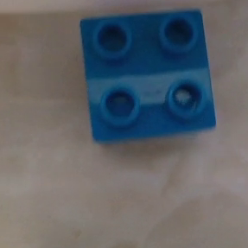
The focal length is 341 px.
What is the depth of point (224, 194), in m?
0.105
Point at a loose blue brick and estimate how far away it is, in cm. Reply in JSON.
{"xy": [147, 75], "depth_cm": 8.4}
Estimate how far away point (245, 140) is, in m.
0.106
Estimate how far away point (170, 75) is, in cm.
8.4
